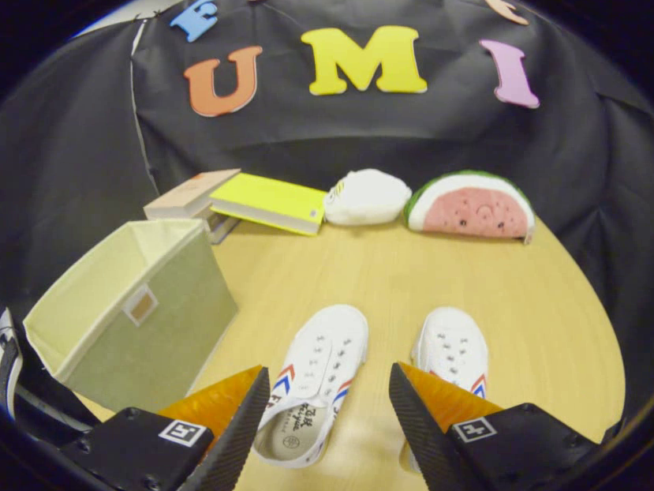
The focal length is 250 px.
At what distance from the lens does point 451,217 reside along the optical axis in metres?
0.479

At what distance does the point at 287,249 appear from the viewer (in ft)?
1.621

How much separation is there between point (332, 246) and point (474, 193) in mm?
314

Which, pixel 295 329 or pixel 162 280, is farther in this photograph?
pixel 295 329

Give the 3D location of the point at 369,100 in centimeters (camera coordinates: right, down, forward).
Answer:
(12.3, -49.6, 62.8)

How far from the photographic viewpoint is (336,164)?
0.774 meters

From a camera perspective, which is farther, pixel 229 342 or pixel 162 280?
pixel 229 342

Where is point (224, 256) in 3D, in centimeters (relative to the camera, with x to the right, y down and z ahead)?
(-20.8, 2.4, 48.7)

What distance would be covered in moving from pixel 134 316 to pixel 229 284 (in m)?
0.228

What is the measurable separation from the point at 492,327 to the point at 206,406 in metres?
0.346

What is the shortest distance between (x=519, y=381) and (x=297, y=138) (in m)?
0.863

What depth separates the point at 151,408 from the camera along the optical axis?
0.169 meters

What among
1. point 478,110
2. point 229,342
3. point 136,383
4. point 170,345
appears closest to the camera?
point 136,383

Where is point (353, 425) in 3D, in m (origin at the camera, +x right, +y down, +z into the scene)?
(0.026, 0.202, 0.189)

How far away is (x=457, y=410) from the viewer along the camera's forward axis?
0.074 m

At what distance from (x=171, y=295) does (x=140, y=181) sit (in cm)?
99.4

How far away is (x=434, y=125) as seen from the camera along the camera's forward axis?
626 millimetres

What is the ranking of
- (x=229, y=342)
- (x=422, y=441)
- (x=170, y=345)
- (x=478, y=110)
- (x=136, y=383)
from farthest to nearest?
1. (x=478, y=110)
2. (x=229, y=342)
3. (x=170, y=345)
4. (x=136, y=383)
5. (x=422, y=441)

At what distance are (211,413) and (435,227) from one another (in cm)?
52.2

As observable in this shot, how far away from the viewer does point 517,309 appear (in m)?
0.295

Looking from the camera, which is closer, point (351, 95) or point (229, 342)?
point (229, 342)

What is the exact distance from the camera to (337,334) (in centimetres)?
25.8

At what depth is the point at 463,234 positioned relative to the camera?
0.496 metres
